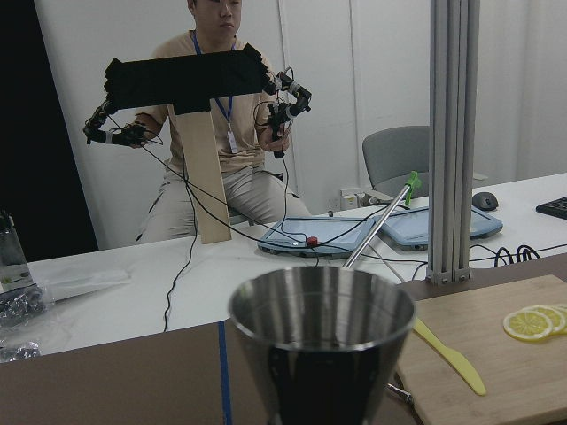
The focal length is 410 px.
Question: Nearer to camera: the spot at <106, 14>, or the spot at <317, 229>?
Answer: the spot at <317, 229>

Question: Identify the one closer to the camera: the spot at <40, 114> or the spot at <351, 241>.
Answer: the spot at <351, 241>

Question: dist the spot at <533, 137> to the spot at <414, 374>? (Unit: feet)
Answer: approximately 7.9 feet

Question: Measure the straight-line distance from the spot at <217, 207> to the spot at <106, 14>. (Unit: feet)
Answer: approximately 5.1 feet

Question: which of the spot at <217, 207> and the spot at <414, 374> does the camera see from farther away
Answer: the spot at <217, 207>

